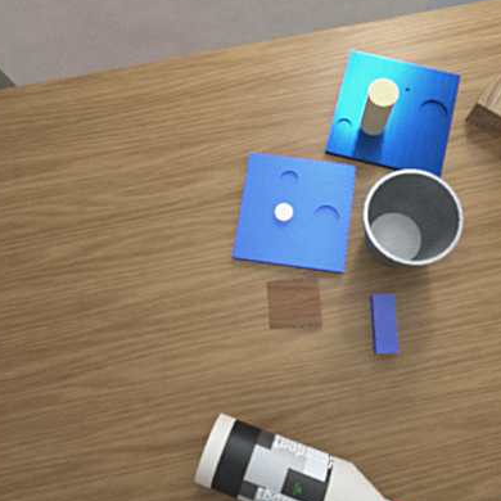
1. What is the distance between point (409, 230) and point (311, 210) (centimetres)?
around 10.9 centimeters
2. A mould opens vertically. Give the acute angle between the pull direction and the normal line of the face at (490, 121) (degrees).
around 90°
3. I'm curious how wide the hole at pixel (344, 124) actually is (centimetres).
around 1.7 centimeters
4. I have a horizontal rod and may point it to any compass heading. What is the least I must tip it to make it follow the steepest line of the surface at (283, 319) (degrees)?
around 8°
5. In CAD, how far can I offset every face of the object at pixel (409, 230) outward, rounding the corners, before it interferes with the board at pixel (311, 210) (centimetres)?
around 1.8 centimeters
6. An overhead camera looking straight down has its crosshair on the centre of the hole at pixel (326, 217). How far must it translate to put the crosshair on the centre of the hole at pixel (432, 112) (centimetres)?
around 17.7 centimeters
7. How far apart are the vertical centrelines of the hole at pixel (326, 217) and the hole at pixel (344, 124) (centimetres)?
around 11.3 centimeters
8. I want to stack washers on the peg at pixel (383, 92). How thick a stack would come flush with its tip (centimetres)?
around 6.9 centimeters
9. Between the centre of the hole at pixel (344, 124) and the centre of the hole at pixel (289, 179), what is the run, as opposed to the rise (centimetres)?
around 9.2 centimeters
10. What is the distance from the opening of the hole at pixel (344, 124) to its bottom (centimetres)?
around 0.4 centimeters
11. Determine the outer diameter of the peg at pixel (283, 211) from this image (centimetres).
around 1.8 centimeters
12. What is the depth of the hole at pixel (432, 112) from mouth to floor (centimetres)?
around 0.5 centimeters
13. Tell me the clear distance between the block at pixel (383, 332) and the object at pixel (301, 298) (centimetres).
around 5.2 centimeters
